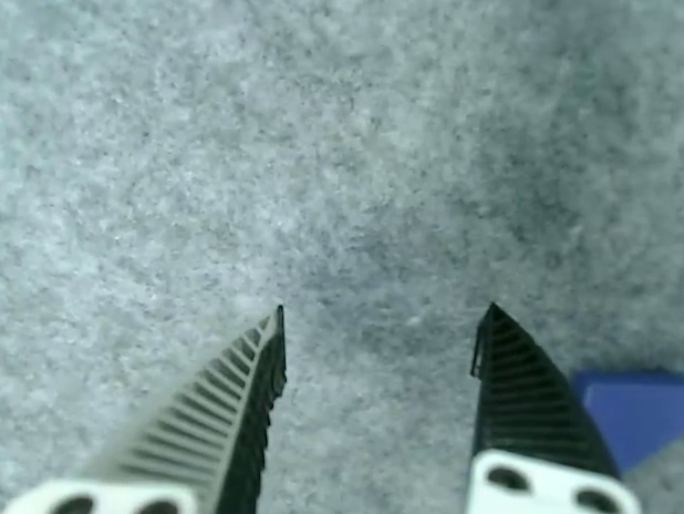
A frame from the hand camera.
Depth estimate for the point at (94, 170), please. The depth is 12.3 centimeters.
camera to the point at (311, 246) distance pls Maybe 13.2 centimeters.
What's farther from the viewpoint: the point at (194, 419) or the point at (599, 335)? The farther one is the point at (599, 335).
Depth to the point at (278, 298), please. 13.7 centimeters from the camera.
Estimate how far the point at (194, 419) lies from the point at (311, 246) in the physical scene. Roughly 5.7 centimeters.
Estimate the real-world distance between the point at (278, 298) and the point at (498, 440). The distance is about 7.2 centimeters.
